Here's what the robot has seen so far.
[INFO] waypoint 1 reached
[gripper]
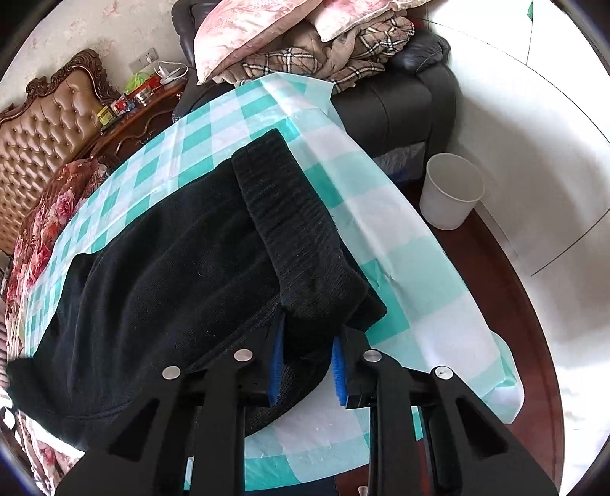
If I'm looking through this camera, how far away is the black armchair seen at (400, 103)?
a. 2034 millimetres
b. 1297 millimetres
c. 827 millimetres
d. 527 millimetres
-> d
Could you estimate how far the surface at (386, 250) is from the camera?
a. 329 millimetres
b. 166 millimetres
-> b
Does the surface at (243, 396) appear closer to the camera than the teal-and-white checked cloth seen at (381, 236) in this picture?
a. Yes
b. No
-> a
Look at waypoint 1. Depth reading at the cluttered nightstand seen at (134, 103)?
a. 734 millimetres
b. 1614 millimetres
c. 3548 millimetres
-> a
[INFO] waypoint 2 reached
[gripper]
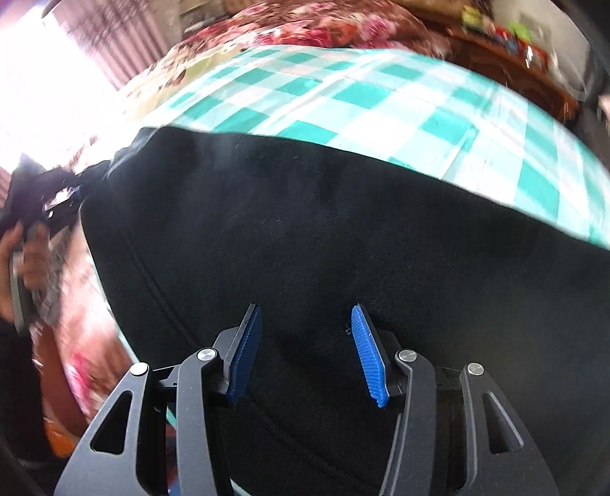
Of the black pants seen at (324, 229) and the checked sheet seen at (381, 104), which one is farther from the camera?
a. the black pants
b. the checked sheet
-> b
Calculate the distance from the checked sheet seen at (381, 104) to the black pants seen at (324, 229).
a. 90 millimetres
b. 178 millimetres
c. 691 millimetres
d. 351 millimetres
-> b
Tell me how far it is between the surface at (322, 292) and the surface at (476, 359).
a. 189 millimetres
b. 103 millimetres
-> b
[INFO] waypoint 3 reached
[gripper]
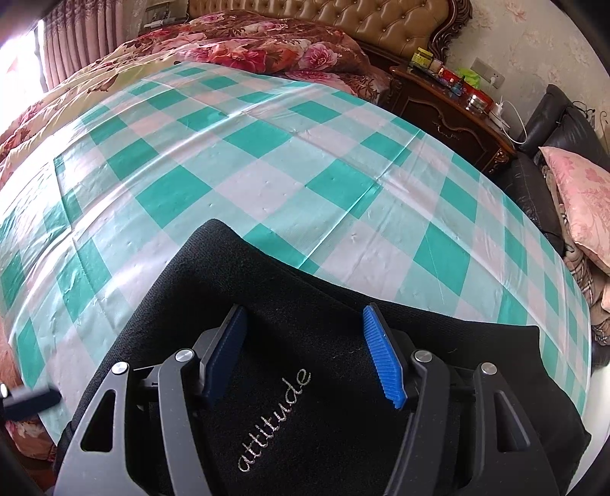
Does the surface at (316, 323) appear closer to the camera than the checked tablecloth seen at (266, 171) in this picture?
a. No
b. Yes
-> b
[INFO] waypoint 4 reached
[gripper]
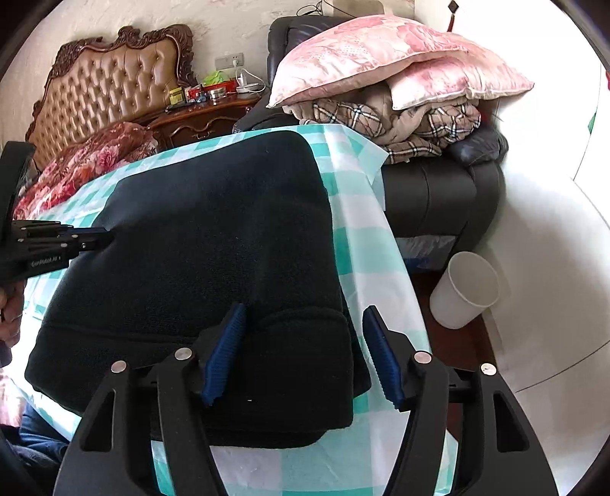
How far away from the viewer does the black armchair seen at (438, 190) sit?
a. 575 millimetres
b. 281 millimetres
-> a
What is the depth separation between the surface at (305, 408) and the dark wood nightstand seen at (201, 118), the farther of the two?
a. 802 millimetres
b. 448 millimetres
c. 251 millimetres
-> a
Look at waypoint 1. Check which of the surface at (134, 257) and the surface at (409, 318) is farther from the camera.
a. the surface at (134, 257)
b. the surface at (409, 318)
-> a
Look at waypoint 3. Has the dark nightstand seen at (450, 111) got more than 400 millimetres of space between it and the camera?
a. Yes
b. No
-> a
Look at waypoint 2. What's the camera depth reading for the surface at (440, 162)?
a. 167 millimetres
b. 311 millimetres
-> a
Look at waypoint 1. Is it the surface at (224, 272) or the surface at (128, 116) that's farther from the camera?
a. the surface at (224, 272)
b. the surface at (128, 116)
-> b
